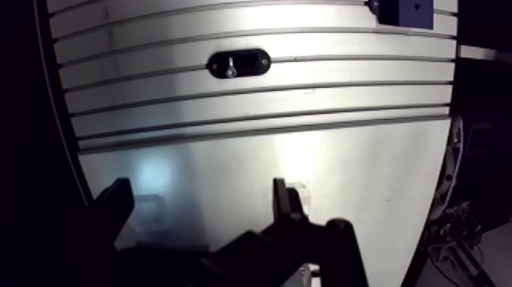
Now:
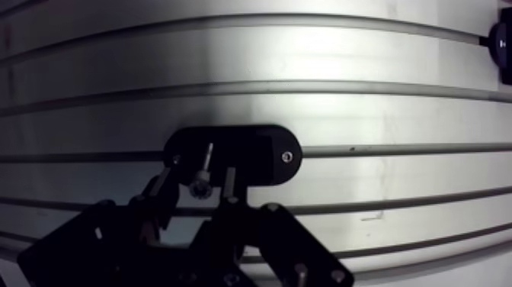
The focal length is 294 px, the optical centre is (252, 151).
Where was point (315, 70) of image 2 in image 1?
[275, 24]
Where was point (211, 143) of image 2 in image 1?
[230, 57]
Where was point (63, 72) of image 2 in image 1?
[149, 29]
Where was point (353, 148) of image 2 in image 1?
[295, 58]
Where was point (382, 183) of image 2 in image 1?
[312, 74]
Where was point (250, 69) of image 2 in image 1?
[246, 25]
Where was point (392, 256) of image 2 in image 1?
[325, 116]
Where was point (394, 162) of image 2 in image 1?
[317, 64]
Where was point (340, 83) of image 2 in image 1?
[287, 29]
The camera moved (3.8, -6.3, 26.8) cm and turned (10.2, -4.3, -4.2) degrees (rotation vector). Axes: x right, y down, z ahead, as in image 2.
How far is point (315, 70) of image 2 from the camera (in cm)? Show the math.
Match in image 1: (275, 24)
Lens distortion: too large to triangulate
Depth by eye ~ 20.4 cm
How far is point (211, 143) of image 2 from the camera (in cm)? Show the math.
Match in image 1: (230, 57)
Lens distortion: small
Without the rotation = (230, 57) rotated by (-10.2, 4.3, 4.2) degrees = (257, 112)
Parallax in x = 257 - 211 = 46 px
Pixels from centre = 257 - 252 = 5 px
Depth = (focal length * move right - pixels from centre * move ahead) / parallax = (294 * 3.8 - 5 * 26.8) / 46 = (1117.2 - 134) / 46 = 983.2 / 46 = 21.4 cm
